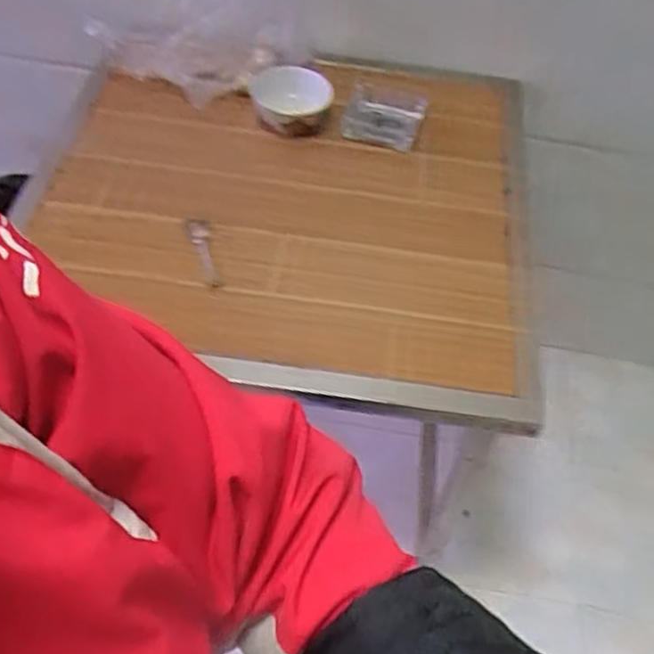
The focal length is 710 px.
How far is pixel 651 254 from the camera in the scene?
4.209 ft

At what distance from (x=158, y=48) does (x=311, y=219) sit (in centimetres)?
31.2

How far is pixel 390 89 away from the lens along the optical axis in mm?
1024

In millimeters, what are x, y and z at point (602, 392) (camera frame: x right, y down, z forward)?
(586, 139, 1507)

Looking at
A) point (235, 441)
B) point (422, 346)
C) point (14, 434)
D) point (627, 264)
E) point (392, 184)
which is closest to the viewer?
point (14, 434)

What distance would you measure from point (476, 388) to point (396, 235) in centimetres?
23.0

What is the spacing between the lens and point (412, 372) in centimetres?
78.4

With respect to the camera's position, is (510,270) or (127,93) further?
(127,93)

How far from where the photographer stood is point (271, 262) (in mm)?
855

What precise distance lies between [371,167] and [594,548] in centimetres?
84.3

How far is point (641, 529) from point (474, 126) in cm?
84.8

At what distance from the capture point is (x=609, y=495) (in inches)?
54.50

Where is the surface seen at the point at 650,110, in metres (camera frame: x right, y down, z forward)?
(0.496, -0.331, 1.093)

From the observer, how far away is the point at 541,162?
1.189 metres

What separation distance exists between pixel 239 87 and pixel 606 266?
757 mm

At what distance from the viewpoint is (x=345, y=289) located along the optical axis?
84.8 cm

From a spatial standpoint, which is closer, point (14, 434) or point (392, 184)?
point (14, 434)

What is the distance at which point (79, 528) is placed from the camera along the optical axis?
0.205m

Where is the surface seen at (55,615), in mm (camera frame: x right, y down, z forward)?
(-73, 78, 193)

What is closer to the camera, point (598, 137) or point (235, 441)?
point (235, 441)

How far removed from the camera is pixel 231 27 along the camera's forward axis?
3.308ft

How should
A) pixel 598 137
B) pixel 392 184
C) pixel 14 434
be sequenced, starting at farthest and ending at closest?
pixel 598 137 → pixel 392 184 → pixel 14 434

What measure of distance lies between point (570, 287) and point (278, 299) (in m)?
0.780
